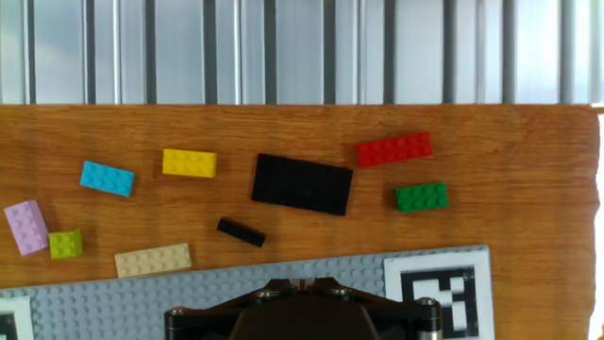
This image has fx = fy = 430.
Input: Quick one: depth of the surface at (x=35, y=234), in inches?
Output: About 10.8in from the camera.
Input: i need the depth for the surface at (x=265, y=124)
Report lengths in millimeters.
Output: Roughly 286mm.
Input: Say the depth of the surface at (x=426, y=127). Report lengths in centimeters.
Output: Around 28.8cm.
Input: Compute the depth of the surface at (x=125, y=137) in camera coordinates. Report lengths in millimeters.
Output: That's 285mm.
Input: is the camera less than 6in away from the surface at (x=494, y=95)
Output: nope
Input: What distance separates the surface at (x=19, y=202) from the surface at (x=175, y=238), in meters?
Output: Best guess: 0.106m.
